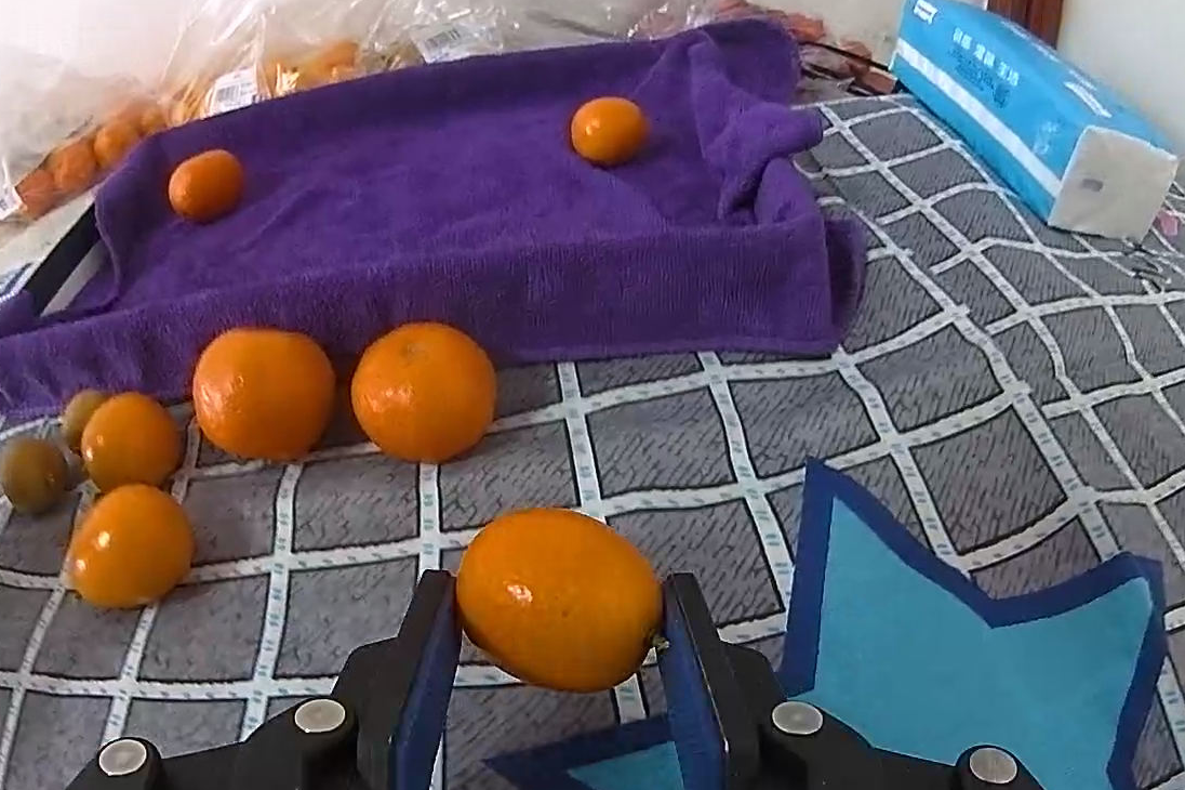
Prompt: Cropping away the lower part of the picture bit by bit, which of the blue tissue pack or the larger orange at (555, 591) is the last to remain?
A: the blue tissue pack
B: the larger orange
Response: A

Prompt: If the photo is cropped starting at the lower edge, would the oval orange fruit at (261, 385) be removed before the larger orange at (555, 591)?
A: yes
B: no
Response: B

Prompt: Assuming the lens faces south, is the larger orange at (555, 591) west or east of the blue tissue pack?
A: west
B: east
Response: B

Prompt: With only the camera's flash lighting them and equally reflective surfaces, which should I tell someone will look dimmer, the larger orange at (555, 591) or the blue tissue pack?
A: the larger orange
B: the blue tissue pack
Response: B

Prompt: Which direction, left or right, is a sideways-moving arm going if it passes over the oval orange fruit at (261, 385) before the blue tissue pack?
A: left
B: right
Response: B

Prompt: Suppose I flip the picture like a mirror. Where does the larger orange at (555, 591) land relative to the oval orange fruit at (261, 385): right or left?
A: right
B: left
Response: B

